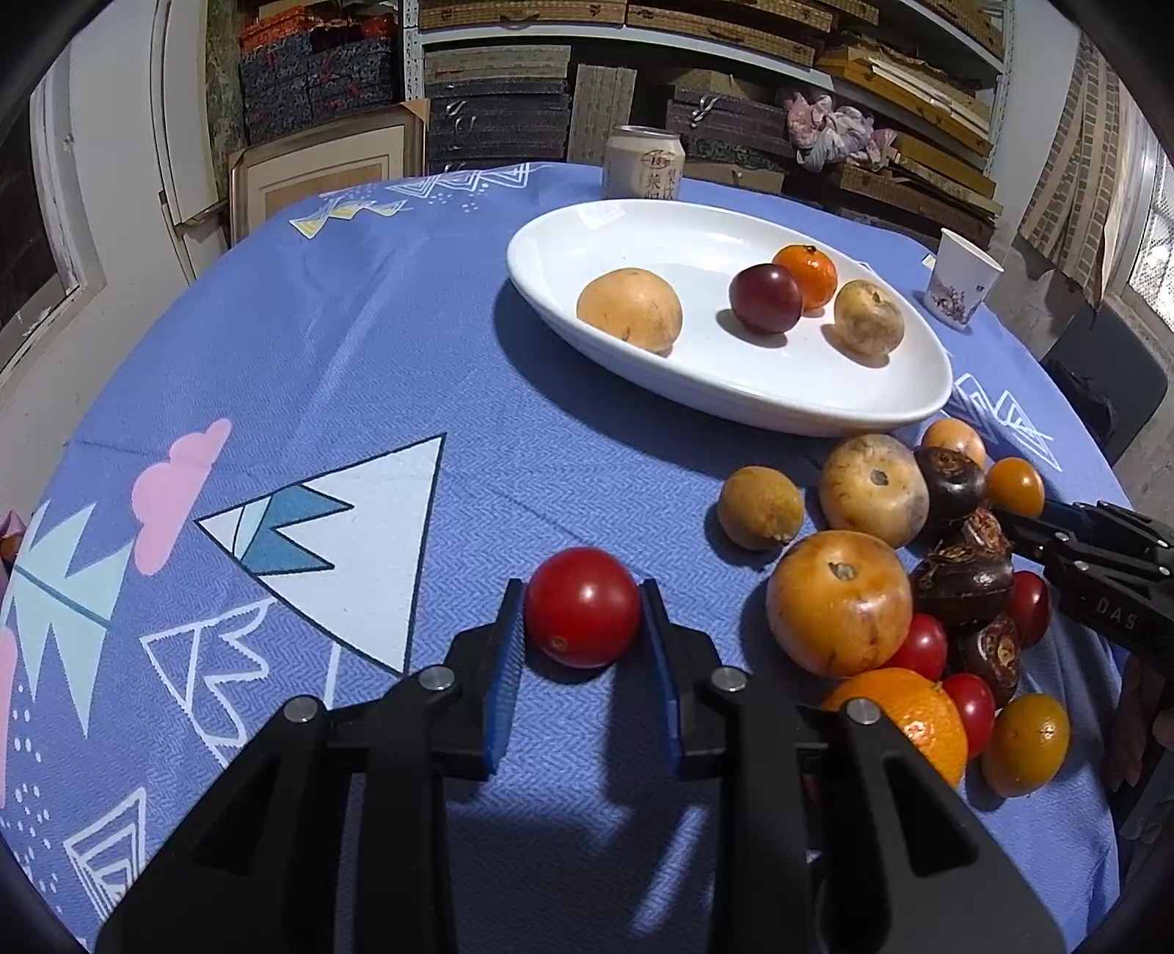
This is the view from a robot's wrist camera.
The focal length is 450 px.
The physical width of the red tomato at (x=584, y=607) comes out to 0.029 meters.
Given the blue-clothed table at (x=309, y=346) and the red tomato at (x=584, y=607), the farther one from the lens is the blue-clothed table.
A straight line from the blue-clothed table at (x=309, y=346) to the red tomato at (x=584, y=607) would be 0.206 meters long.
